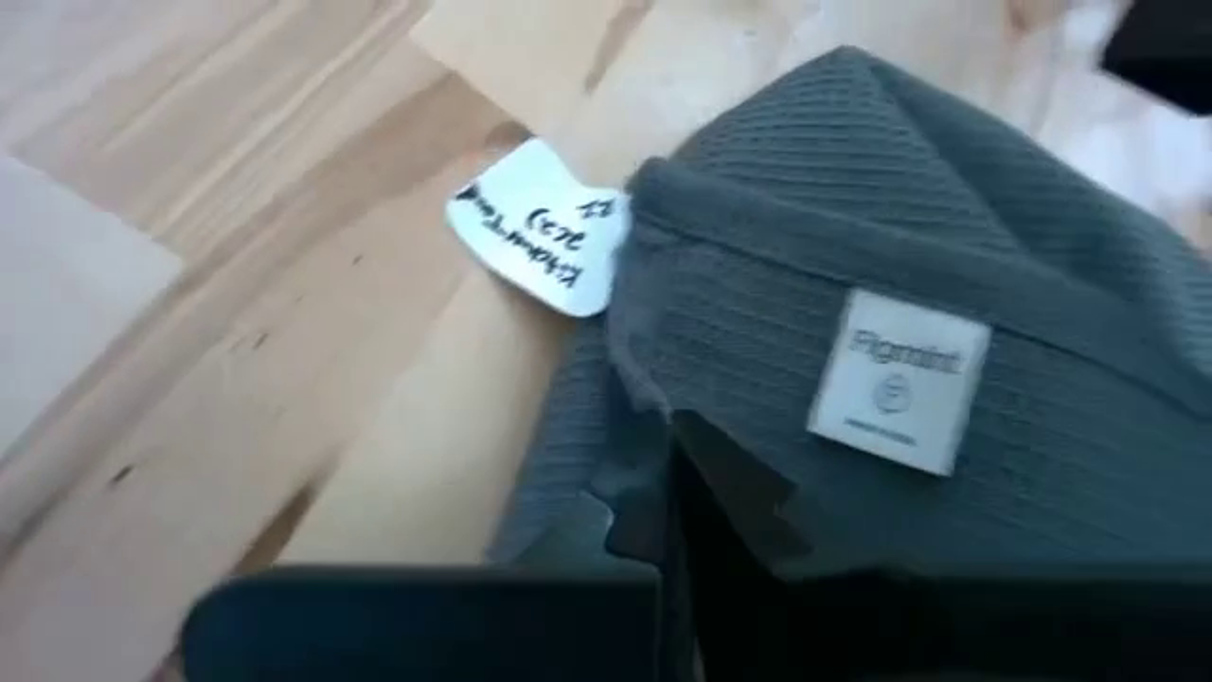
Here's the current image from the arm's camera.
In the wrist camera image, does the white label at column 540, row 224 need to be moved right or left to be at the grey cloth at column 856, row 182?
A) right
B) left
A) right
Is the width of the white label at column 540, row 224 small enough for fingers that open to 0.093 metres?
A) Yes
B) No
A) Yes
